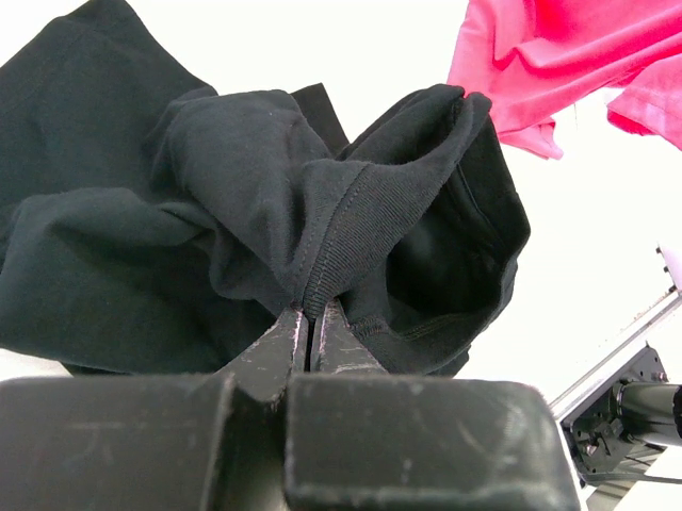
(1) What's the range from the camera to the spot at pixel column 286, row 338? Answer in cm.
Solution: 10.2 cm.
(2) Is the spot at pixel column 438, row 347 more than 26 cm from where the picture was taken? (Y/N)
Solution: N
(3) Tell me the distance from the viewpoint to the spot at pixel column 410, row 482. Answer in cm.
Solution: Its depth is about 2.9 cm.
